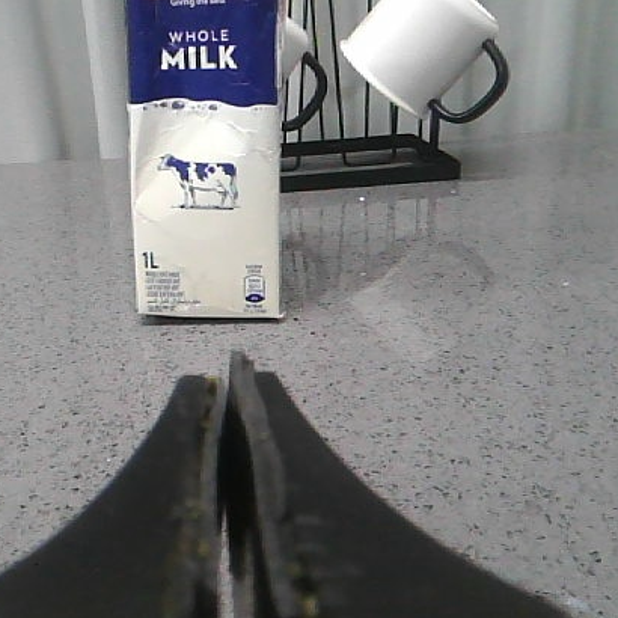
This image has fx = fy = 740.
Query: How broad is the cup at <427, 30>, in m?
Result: About 0.117 m
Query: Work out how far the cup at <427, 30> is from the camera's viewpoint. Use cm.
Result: About 54.7 cm
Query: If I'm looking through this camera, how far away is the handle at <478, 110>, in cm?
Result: About 57.0 cm
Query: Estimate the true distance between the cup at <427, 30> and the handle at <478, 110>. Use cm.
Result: About 7.5 cm
